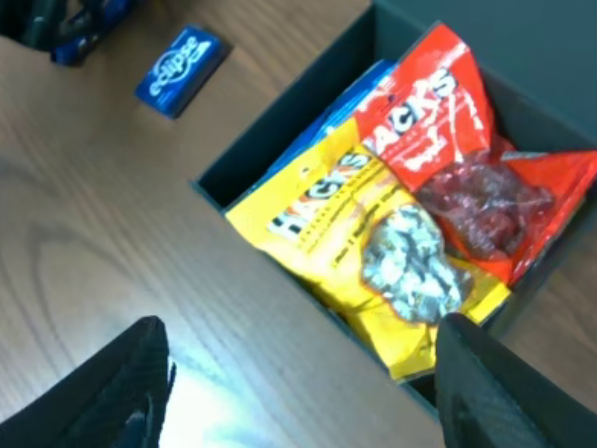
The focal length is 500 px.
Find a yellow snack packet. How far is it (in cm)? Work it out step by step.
Position in the image: (332, 215)
Opposite edges: (320, 298), (419, 207)
Span in pixels = sqrt((419 - 320)^2 + (298 - 207)^2) = 134 px
True span ≈ 8.3 cm
Distance from the camera = focal length * true span / span in pixels = 500 * 8.3 / 134 = 31.0 cm
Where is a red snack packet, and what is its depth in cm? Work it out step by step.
Position in the image: (501, 195)
Opposite edges: (383, 84), (563, 227)
Span in pixels = sqrt((563 - 383)^2 + (227 - 84)^2) = 230 px
True span ≈ 14.4 cm
Distance from the camera = focal length * true span / span in pixels = 500 * 14.4 / 230 = 31.3 cm
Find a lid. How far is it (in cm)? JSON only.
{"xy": [593, 14], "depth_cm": 40.1}
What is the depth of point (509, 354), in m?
0.07
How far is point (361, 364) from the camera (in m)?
0.34
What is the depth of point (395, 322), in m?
0.29
